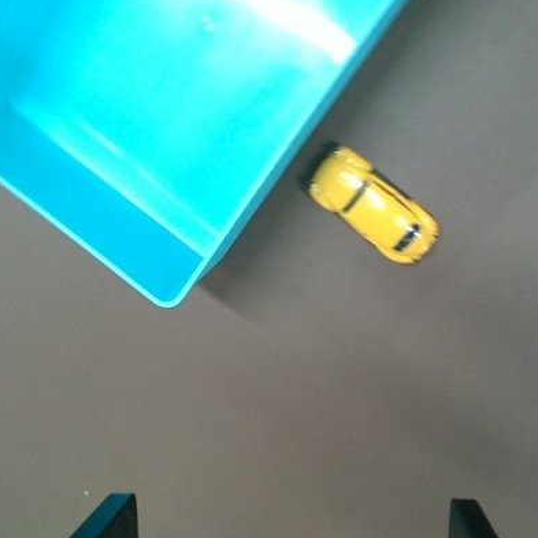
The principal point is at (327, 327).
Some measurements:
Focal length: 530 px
What is the position of the yellow car relative to the gripper's fingertip point, as x, y, z in inches with camera axes x right, y down, z forward? -> 1.0, -6.7, 9.4
